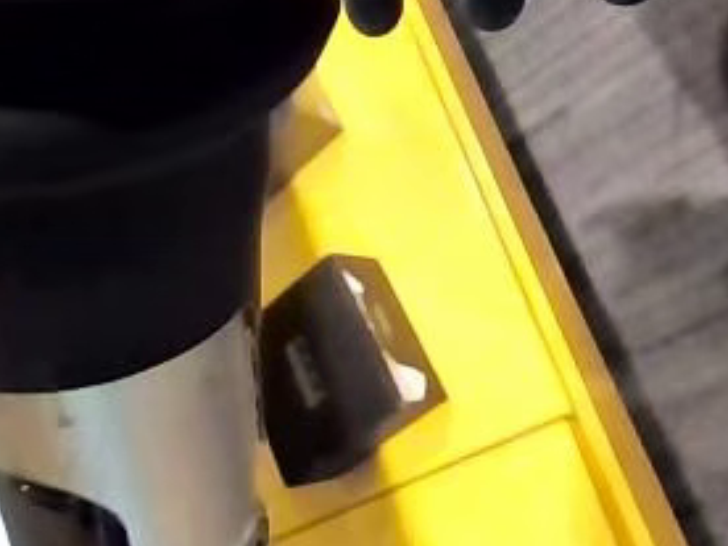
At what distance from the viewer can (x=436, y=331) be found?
51.9cm

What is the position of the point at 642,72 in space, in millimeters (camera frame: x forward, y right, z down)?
(678, 241, -175)

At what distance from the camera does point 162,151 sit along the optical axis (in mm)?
58

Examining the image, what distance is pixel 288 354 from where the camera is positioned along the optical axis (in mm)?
554

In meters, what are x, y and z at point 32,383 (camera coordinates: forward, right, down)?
(0.069, -0.028, 0.009)

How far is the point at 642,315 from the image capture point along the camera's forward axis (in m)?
0.666

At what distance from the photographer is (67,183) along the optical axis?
57 millimetres

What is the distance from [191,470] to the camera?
79 millimetres

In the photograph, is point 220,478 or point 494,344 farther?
point 494,344

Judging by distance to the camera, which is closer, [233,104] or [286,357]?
[233,104]

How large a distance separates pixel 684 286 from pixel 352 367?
11.71 inches

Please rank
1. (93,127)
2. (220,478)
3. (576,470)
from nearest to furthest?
(93,127), (220,478), (576,470)

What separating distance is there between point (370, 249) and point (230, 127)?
49.9cm

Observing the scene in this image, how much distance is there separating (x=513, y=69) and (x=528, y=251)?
1.052 ft

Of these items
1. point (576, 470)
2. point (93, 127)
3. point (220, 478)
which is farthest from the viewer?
point (576, 470)

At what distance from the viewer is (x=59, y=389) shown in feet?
0.225

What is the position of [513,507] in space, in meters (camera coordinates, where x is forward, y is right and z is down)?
(0.469, 0.085, 0.132)

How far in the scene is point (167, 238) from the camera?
65 millimetres

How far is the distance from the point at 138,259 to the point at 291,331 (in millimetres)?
496

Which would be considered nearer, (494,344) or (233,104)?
(233,104)

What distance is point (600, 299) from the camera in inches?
27.12

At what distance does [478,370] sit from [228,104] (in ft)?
1.482

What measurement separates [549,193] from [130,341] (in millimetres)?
686
